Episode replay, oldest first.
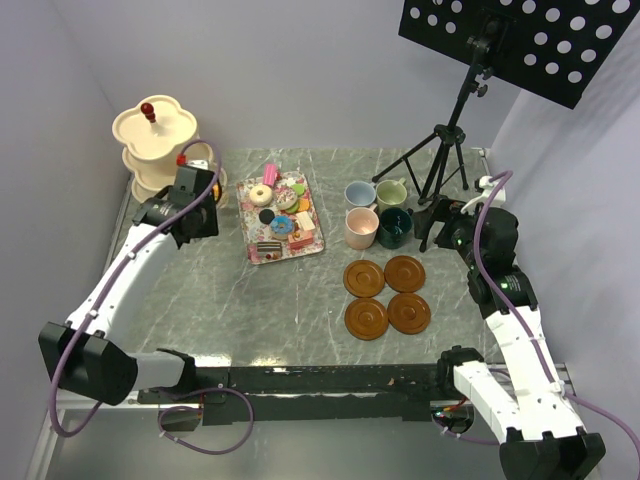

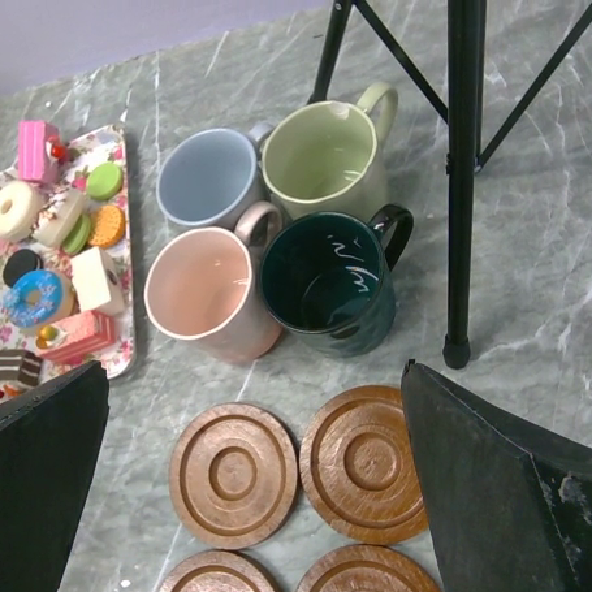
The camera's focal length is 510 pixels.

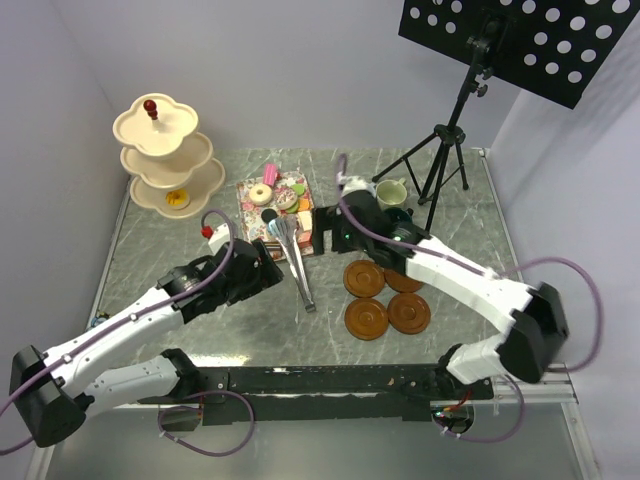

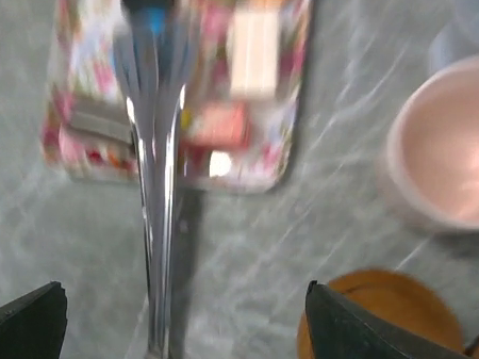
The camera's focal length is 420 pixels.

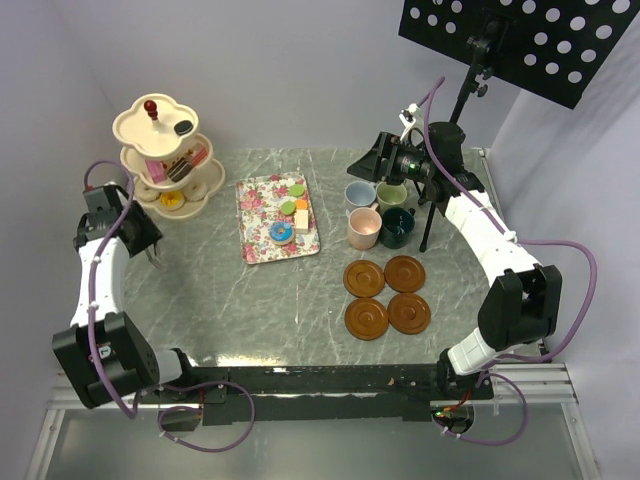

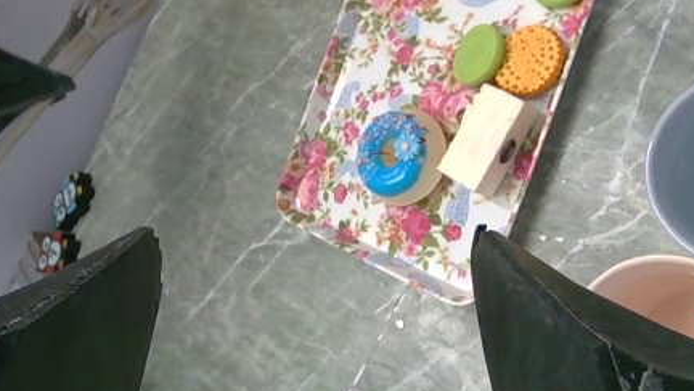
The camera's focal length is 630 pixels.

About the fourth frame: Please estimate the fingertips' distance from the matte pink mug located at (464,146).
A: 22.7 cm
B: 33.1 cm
A
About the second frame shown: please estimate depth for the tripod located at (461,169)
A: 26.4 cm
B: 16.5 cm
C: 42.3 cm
A
